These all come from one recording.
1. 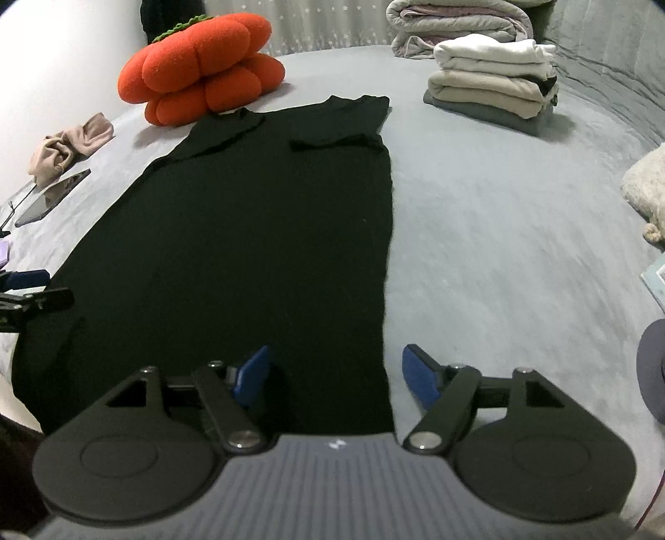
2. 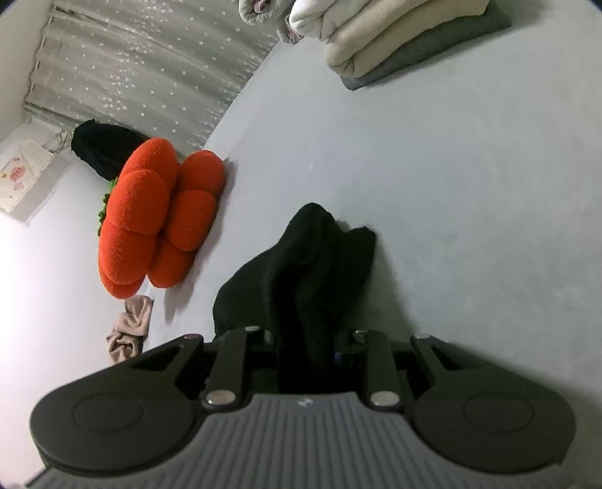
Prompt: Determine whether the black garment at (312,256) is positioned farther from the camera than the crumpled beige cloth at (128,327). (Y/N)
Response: N

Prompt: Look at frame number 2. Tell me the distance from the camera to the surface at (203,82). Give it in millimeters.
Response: 1936

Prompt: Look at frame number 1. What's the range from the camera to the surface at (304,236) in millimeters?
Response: 233

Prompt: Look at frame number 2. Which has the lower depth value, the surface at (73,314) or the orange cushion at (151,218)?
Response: orange cushion at (151,218)

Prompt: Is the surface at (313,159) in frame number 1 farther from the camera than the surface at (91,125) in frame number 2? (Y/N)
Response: N

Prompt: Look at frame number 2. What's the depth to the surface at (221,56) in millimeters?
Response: 1801

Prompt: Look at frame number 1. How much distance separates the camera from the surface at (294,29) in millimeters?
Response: 1818

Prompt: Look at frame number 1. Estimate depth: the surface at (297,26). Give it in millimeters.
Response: 1800

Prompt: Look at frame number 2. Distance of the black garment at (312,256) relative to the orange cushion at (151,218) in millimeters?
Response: 445

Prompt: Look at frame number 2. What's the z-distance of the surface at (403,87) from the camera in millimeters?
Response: 218

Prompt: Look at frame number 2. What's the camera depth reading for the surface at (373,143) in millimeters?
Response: 226

